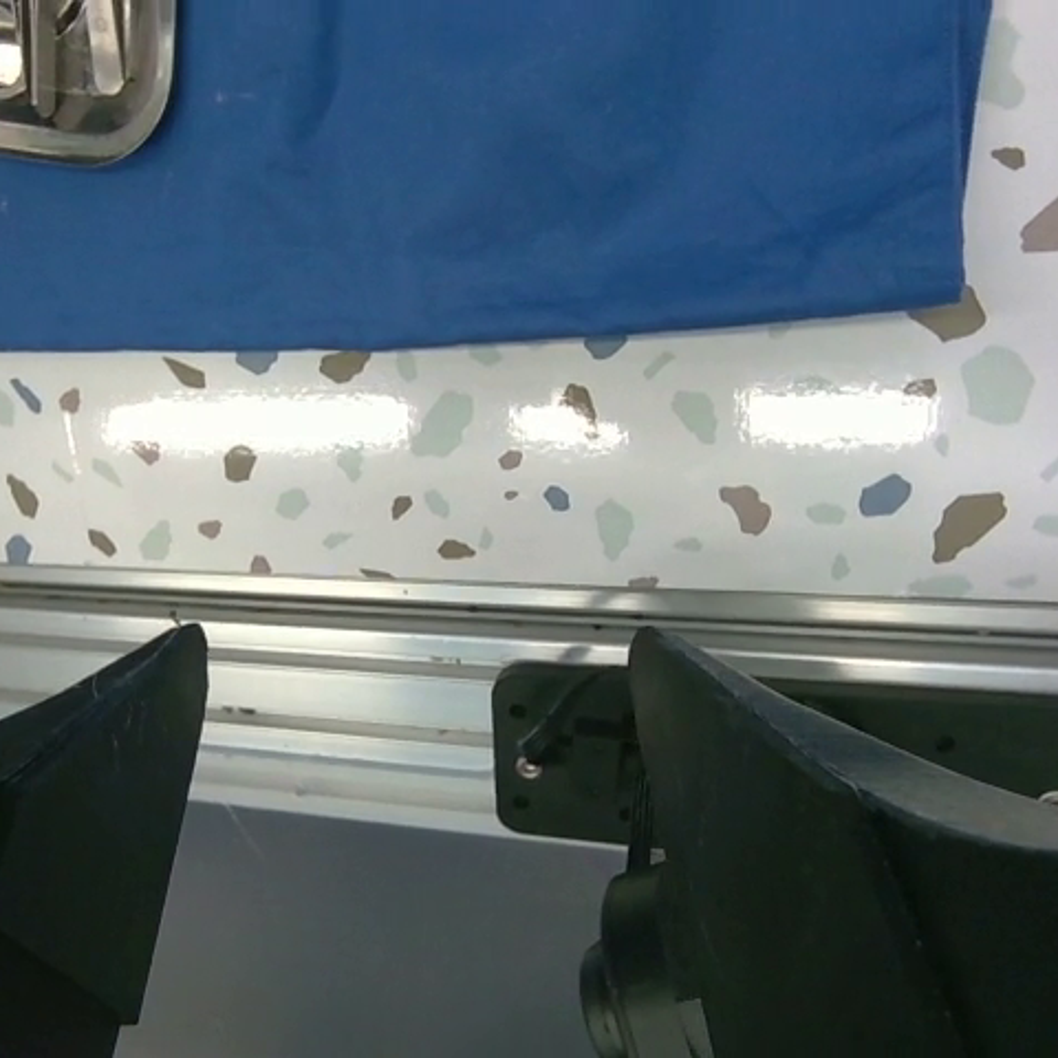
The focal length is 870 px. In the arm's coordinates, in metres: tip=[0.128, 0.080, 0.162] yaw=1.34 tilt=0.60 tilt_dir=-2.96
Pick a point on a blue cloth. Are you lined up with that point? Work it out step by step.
Blue cloth: at (371, 175)
Spot straight below the gripper: (546, 448)
Offset right in the picture: about -0.055 m
Offset up in the picture: about 0.087 m
Picture right, in the arm's axes = (cos(yaw), sin(yaw)) = (cos(1.34), sin(1.34)) = (0.229, 0.973)
Picture up, in the arm's axes = (-sin(yaw), cos(yaw)) = (-0.973, 0.229)
Move = offset right * picture right + offset up * picture up = -0.055 * (0.229, 0.973) + 0.087 * (-0.973, 0.229) = (-0.097, -0.034) m
Goal = tip + move = (0.128, 0.080) + (-0.097, -0.034) = (0.031, 0.046) m
Length of the move = sqrt((-0.097)^2 + (-0.034)^2) = 0.103 m
Lined up (within 0.02 m)? 0.103 >= 0.02, so no
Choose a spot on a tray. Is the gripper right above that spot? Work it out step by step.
Tray: at (47, 78)
Spot straight below the gripper: (546, 448)
Offset right in the picture: about -0.167 m
Offset up in the picture: about 0.119 m
Picture right, in the arm's axes = (cos(yaw), sin(yaw)) = (cos(1.34), sin(1.34)) = (0.229, 0.973)
Picture up, in the arm's axes = (-sin(yaw), cos(yaw)) = (-0.973, 0.229)
Move = offset right * picture right + offset up * picture up = -0.167 * (0.229, 0.973) + 0.119 * (-0.973, 0.229) = (-0.154, -0.135) m
Goal = tip + move = (0.128, 0.080) + (-0.154, -0.135) = (-0.026, -0.055) m
Length of the move = sqrt((-0.154)^2 + (-0.135)^2) = 0.205 m
Lined up (within 0.02 m)? 0.205 >= 0.02, so no
